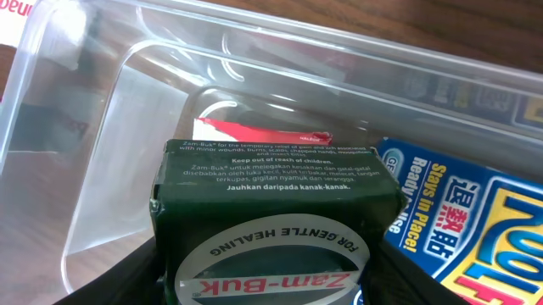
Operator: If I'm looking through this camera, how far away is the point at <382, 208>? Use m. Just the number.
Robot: 0.073
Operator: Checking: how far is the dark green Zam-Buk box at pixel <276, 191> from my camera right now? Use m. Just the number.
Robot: 0.069
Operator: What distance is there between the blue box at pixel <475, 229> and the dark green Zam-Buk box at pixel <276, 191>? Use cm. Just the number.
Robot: 11.0
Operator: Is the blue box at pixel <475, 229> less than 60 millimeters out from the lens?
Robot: Nope.
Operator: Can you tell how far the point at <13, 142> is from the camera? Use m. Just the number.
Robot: 0.211
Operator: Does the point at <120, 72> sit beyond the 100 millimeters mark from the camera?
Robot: Yep.
